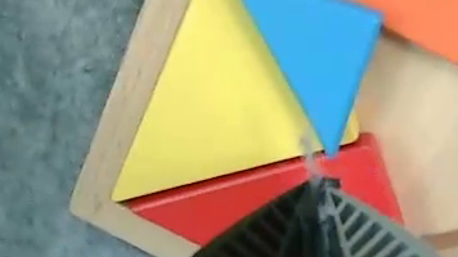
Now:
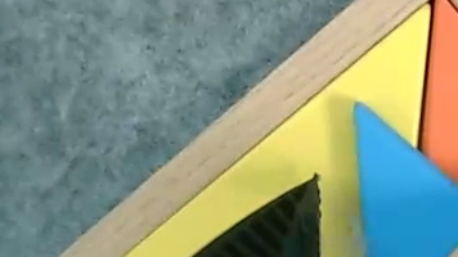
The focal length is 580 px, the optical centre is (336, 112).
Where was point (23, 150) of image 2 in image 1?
[12, 126]
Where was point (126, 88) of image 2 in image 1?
[62, 39]
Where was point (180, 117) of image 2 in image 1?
[116, 46]
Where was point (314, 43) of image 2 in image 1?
out of view
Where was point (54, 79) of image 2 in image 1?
[3, 56]
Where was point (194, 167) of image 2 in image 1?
[136, 83]
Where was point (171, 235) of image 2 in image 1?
[146, 147]
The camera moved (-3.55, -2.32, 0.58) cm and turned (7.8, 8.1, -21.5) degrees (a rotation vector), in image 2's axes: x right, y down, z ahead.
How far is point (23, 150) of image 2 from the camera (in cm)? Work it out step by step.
Match in image 1: (12, 126)
Lens distortion: small
Without the rotation = (12, 126) rotated by (-7.8, -8.1, 21.5) degrees = (-99, 61)
Shift in x = -99 - 23 = -122 px
Pixels from centre = -99 - 336 = -435 px
Depth = (focal length * move right - pixels from centre * move ahead) / shift = (580 * (-3.55) - (-435) * 0.58) / (-122) = (-2059 - (-252.3)) / (-122) = -1806.7 / (-122) = 14.8 cm
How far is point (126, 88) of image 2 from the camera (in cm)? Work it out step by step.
Match in image 1: (62, 39)
Lens distortion: small
Without the rotation = (62, 39) rotated by (-7.8, -8.1, 21.5) degrees = (-2, -2)
Shift in x = -2 - 126 = -128 px
Pixels from centre = -2 - 336 = -338 px
Depth = (focal length * move right - pixels from centre * move ahead) / shift = (580 * (-3.55) - (-338) * 0.58) / (-128) = (-2059 - (-196.04)) / (-128) = -1862.96 / (-128) = 14.6 cm
